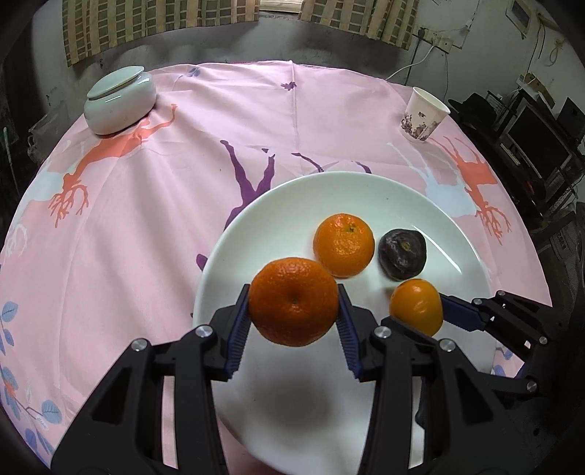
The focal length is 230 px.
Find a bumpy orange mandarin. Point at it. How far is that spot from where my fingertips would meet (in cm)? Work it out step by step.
Where the fingertips would meet: at (292, 290), depth ≈ 13.1 cm
Bumpy orange mandarin: at (293, 301), depth ≈ 9.4 cm
Forward = object depth - fingertip depth = 9.4 - 13.1 = -3.7 cm
Right of the fingertips ≈ 0.1 cm
Down from the fingertips ≈ -0.4 cm
Straight-line distance = √(forward² + right² + down²) = √((-3.7)² + 0.1² + (-0.4)²) = 3.7 cm
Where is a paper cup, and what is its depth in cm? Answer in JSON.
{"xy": [423, 114], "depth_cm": 27.2}
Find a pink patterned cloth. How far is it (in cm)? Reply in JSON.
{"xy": [146, 227], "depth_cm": 17.7}
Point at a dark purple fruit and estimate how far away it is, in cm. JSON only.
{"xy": [402, 253], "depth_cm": 16.7}
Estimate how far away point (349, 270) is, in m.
0.16
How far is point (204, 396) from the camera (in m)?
0.05
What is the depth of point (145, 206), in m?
0.19
